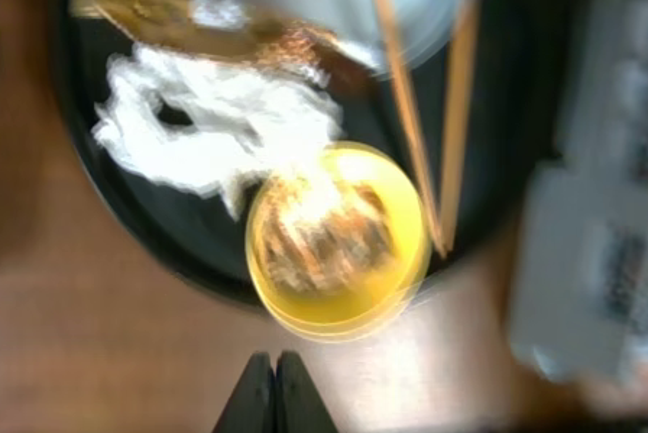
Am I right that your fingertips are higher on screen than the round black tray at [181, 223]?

No.

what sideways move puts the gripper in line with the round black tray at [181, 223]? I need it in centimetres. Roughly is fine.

It comes to 6 cm left.

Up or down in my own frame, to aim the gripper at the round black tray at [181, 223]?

It's down.

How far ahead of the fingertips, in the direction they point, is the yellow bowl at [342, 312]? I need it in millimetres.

188 mm in the pointing direction.

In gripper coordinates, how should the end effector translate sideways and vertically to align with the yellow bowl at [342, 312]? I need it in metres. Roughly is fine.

Move 0.04 m right and 0.13 m down.

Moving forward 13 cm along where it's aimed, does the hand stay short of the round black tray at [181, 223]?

yes

